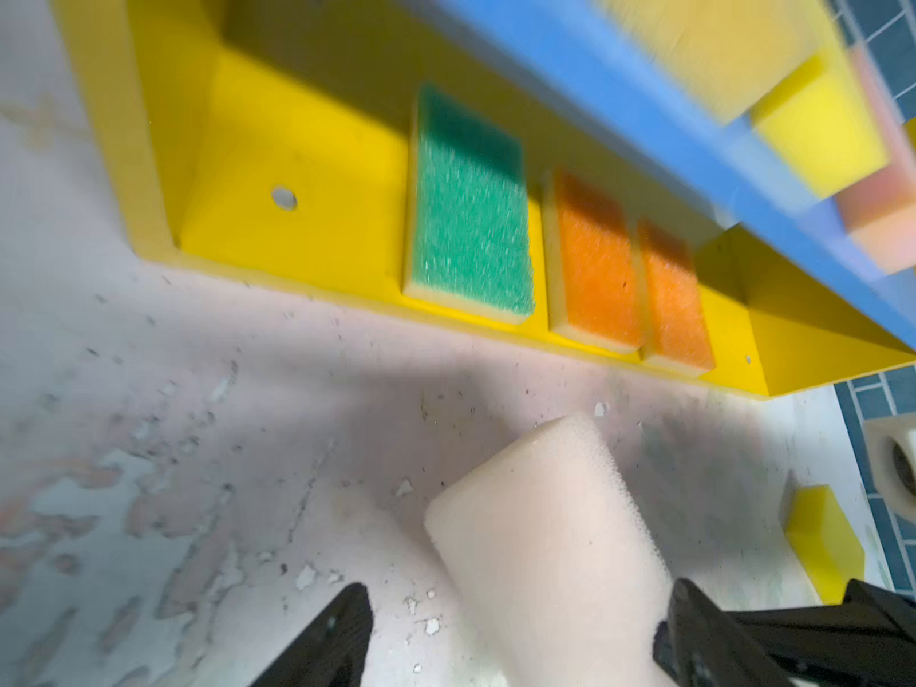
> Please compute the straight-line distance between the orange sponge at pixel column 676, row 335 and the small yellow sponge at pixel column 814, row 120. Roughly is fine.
around 17 cm
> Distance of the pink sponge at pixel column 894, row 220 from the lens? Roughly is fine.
around 19 cm
